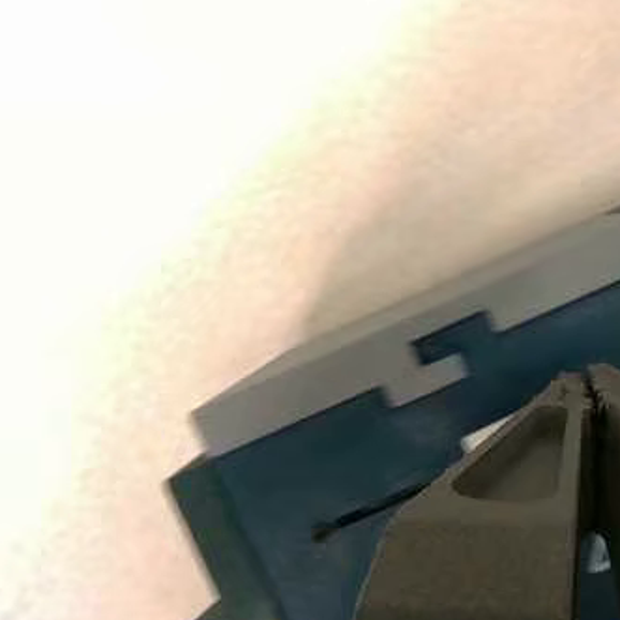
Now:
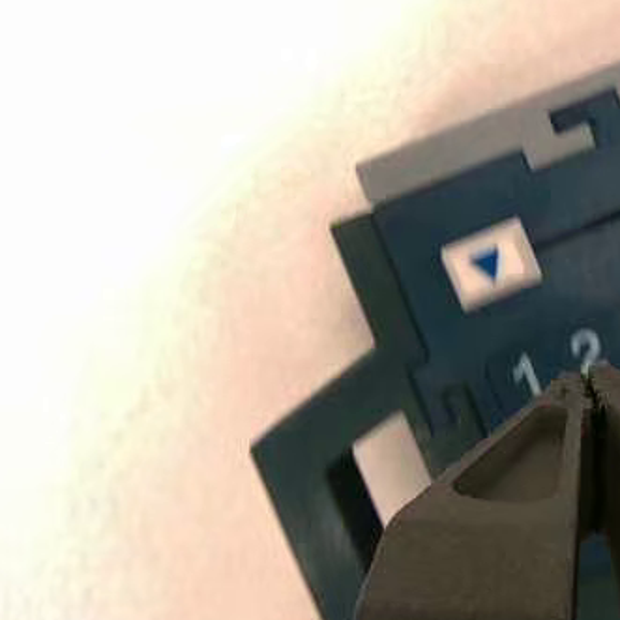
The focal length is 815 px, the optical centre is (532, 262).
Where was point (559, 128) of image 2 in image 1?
[426, 359]
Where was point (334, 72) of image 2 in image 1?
[218, 230]
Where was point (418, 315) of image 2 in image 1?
[272, 577]
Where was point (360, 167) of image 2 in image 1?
[193, 416]
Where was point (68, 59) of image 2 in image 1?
out of view
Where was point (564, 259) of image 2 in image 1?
hidden
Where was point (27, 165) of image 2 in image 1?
out of view
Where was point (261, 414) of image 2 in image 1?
[153, 607]
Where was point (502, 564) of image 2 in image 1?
on the gripper
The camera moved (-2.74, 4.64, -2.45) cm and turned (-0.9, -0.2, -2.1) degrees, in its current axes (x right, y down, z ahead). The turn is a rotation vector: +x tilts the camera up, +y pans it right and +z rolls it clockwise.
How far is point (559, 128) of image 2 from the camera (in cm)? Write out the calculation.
In image 1: (426, 359)
Lens distortion: small
Corrected for the turn = (426, 359) rotated by (0.9, 0.2, 2.1) degrees = (426, 342)
Parallax in y = 342 − 128 = 214 px
Pixels from centre = 342 − 262 = 80 px
Depth = (focal length × move down − pixels from centre × move ahead) / parallax = (815 × 4.64 − 80 × (-2.45)) / 214 = (3781.6 − (-196)) / 214 = 3977.6 / 214 = 18.6 cm
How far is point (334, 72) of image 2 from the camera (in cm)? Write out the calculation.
In image 1: (218, 230)
Lens distortion: small
Corrected for the turn = (218, 230) rotated by (0.9, 0.2, 2.1) degrees = (223, 206)
Parallax in y = 206 − 72 = 134 px
Pixels from centre = 206 − 262 = -56 px
Depth = (focal length × move down − pixels from centre × move ahead) / parallax = (815 × 4.64 − (-56) × (-2.45)) / 134 = (3781.6 − 137.2) / 134 = 3644.4 / 134 = 27.2 cm
